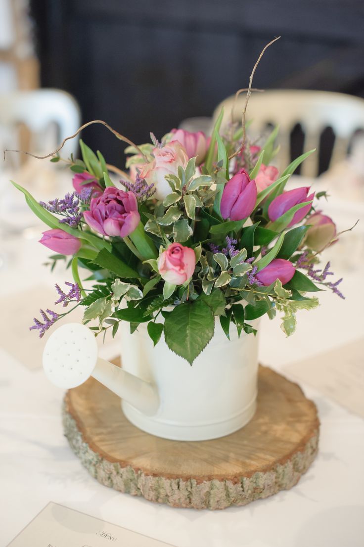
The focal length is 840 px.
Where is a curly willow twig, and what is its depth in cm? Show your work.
Pixel: (249, 96)
Edges: (231, 159), (278, 36)
Span in the image = √((278 - 231)² + (159 - 36)²) = 132 px
Physical span ≈ 11.8 cm
Depth = focal length · physical span / span in the image = 840 · 11.8 / 132 = 75.1 cm
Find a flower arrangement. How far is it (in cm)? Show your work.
Pixel: (189, 239)
Edges: (41, 239), (337, 236)
Span in the image = √((337 - 41)² + (239 - 236)²) = 296 px
Physical span ≈ 27.8 cm
Depth = focal length · physical span / span in the image = 840 · 27.8 / 296 = 78.9 cm
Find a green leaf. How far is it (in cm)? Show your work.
Pixel: (213, 143)
Edges: (206, 171), (221, 108)
Span in the image = √((221 - 206)² + (171 - 108)²) = 65 px
Physical span ≈ 6.8 cm
Depth = focal length · physical span / span in the image = 840 · 6.8 / 65 = 87.9 cm
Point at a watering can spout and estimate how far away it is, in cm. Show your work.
Pixel: (86, 363)
Edges: (47, 341), (159, 406)
Span in the image = √((159 - 47)² + (406 - 341)²) = 129 px
Physical span ≈ 12.0 cm
Depth = focal length · physical span / span in the image = 840 · 12.0 / 129 = 78.1 cm
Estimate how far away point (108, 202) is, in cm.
73.8
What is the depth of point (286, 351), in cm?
110.2
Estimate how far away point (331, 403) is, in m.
0.987
